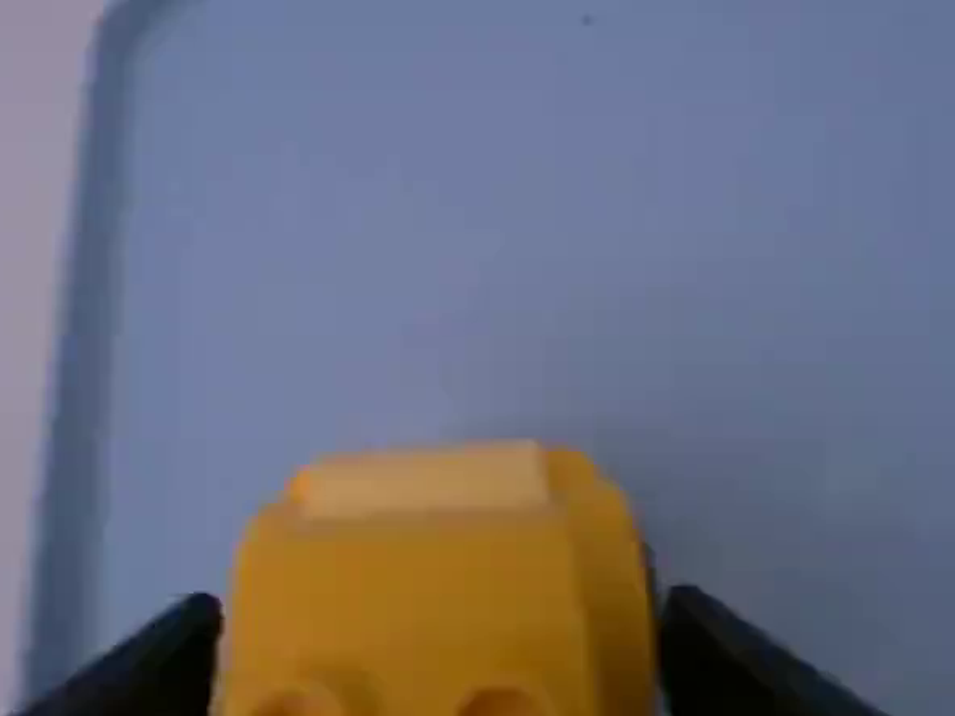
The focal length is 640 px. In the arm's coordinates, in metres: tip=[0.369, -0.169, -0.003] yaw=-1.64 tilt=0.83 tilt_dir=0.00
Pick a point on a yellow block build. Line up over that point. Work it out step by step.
Yellow block build: pixel (421, 582)
Spot straight below the gripper: (445, 626)
Offset right in the image ≈ 0.000 m
Offset up in the image ≈ 0.004 m
Image right, in the arm's axes = (cos(yaw), sin(yaw)) = (cos(-1.64), sin(-1.64)) = (-0.069, -0.998)
Image up, in the arm's axes = (-sin(yaw), cos(yaw)) = (0.998, -0.069)
Move = offset right × image right + offset up × image up = 0.000 × (-0.069, -0.998) + 0.004 × (0.998, -0.069) = (0.004, 0.000) m
New position = tip + move = (0.369, -0.169) + (0.004, 0.000) = (0.373, -0.169) m
Length of the move = √(0.004² + 0.000²) = 0.004 m
Lined up before the move (within 0.02 m)? 0.004 < 0.02, so yes
